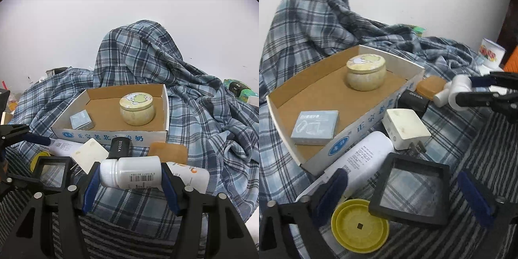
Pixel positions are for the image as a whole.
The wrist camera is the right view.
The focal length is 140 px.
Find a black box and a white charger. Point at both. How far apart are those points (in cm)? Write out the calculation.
Black box: at (414, 100), depth: about 18.9 cm
White charger: at (406, 129), depth: about 15.7 cm
Difference across the image: about 4.1 cm
Depth difference = 18.9 - 15.7 = 3.2 cm
Straight-line distance = sqrt(difference across the image^2 + depth difference^2) = sqrt(4.1^2 + 3.2^2) = 5.2 cm
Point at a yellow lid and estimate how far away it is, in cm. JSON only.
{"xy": [360, 226], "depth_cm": 10.8}
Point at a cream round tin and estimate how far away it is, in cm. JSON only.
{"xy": [365, 72], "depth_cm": 20.1}
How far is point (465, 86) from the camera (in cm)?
16.2
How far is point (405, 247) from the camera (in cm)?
8.6
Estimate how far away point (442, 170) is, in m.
0.140
